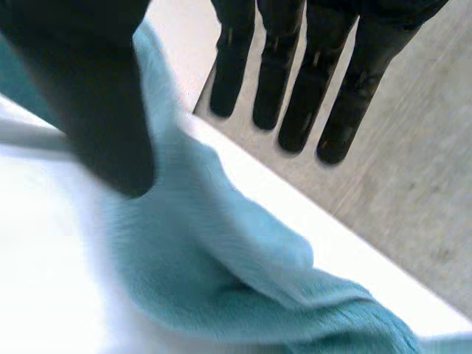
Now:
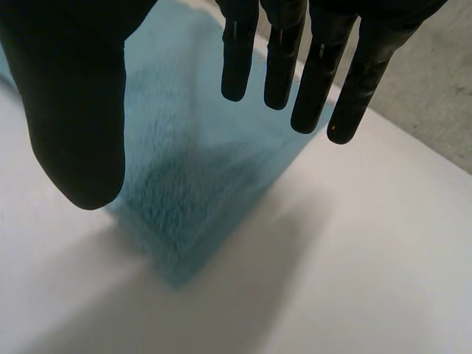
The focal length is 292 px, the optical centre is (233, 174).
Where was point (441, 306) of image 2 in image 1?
out of view
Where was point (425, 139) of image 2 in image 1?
out of view
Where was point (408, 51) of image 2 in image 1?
out of view
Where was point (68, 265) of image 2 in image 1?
out of view
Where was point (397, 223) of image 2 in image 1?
out of view
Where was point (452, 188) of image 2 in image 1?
out of view
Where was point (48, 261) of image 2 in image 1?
out of view
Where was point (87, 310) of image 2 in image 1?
out of view
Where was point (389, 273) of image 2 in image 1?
out of view
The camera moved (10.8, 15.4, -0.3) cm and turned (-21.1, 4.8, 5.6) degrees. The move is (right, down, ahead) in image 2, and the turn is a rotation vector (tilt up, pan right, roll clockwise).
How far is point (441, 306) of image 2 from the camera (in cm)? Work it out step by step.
In image 1: out of view, so can't triangulate
Estimated depth ≈ 22.4 cm
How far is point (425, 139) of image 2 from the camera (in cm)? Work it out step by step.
In image 1: out of view, so can't triangulate
Estimated depth ≈ 55.9 cm
